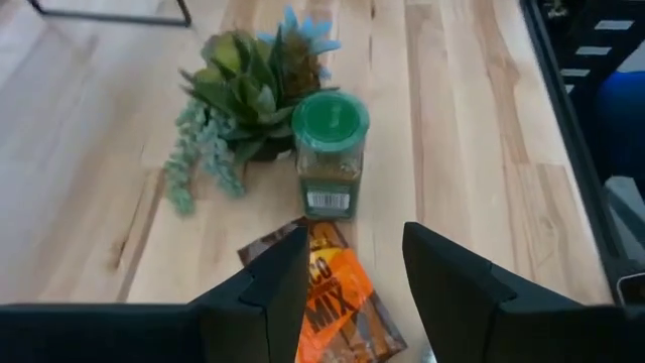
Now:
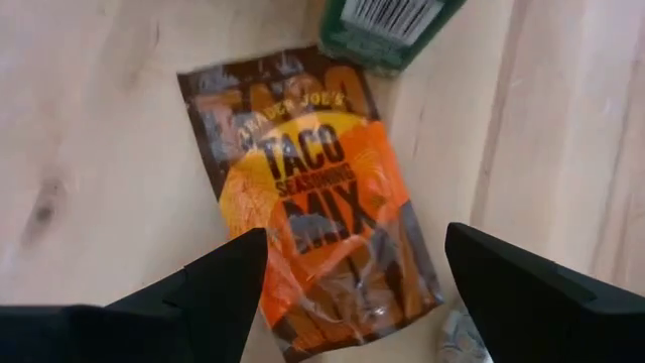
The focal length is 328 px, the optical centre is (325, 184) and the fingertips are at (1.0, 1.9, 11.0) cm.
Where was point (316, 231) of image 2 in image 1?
[322, 319]
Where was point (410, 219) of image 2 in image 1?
[376, 300]
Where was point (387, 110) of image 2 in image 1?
[352, 240]
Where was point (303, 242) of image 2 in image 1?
[316, 327]
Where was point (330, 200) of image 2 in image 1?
[326, 300]
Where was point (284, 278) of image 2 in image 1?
[308, 349]
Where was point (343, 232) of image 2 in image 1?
[336, 316]
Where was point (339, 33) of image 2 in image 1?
[312, 211]
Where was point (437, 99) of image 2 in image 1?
[381, 227]
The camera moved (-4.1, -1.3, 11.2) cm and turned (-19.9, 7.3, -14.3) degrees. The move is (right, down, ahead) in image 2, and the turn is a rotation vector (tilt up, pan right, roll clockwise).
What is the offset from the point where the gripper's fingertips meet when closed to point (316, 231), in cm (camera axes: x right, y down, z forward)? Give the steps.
Match in image 1: (322, 319)
Lens distortion: small
With the camera's turn undone = (322, 319) rotated by (19.9, -7.3, 14.3) degrees = (264, 190)
Shift in x = 264 − 316 = -52 px
Pixels from centre = 264 − 325 = -61 px
Depth = (focal length × move right − pixels from centre × move ahead) ÷ shift = (328 × (-4.1) − (-61) × 11.2) ÷ (-52) = (-1344.8 − (-683.2)) ÷ (-52) = -661.6 ÷ (-52) = 12.7 cm
Right of the camera = (x − centre x) × depth ÷ focal length = (316 − 325) × 12.7 ÷ 328 = -0.3 cm
Down from the camera = (y − centre y) × depth ÷ focal length = (231 − 184) × 12.7 ÷ 328 = 1.8 cm
From the fingertips = (right, down, depth) − fingertips = (-0.3, 1.8, 12.7) − (1.0, 1.9, 11.0) = (-1.3, -0.1, 1.7) cm
If I closed now, would that point be between the fingertips? no
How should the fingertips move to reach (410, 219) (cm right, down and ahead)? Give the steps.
Match in image 1: (376, 300)
Lens distortion: small
With the camera's turn undone = (376, 300) rotated by (19.9, -7.3, 14.3) degrees = (318, 185)
Shift in x = 318 − 410 = -92 px
Pixels from centre = 318 − 325 = -7 px
Depth = (focal length × move right − pixels from centre × move ahead) ÷ shift = (328 × (-4.1) − (-7) × 11.2) ÷ (-92) = (-1344.8 − (-78.4)) ÷ (-92) = -1266.4 ÷ (-92) = 13.8 cm
Right of the camera = (x − centre x) × depth ÷ focal length = (410 − 325) × 13.8 ÷ 328 = 3.6 cm
Down from the camera = (y − centre y) × depth ÷ focal length = (219 − 184) × 13.8 ÷ 328 = 1.5 cm
From the fingertips = (right, down, depth) − fingertips = (3.6, 1.5, 13.8) − (1.0, 1.9, 11.0) = (2.6, -0.4, 2.8) cm
If I closed now, would that point be between the fingertips? no
